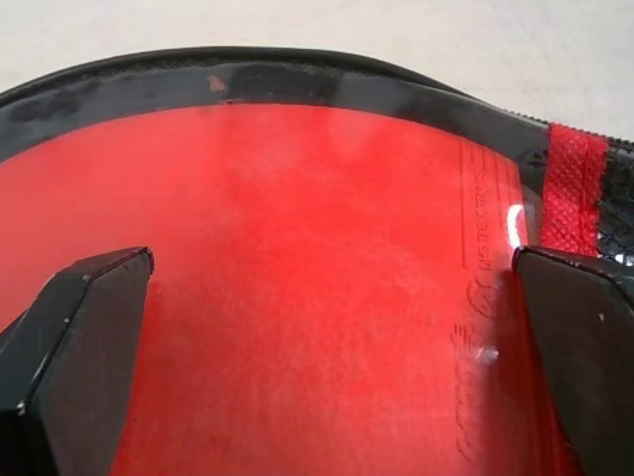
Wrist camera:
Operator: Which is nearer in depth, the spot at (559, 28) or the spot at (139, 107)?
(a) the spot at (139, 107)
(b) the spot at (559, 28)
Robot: a
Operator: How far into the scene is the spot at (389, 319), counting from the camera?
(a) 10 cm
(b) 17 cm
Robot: a
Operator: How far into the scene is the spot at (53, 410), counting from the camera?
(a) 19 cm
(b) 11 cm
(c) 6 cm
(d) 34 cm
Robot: c
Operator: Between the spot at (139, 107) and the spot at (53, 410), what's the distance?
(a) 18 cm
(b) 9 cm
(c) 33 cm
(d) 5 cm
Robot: b
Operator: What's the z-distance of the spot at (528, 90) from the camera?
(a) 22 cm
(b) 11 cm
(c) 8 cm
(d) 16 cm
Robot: d
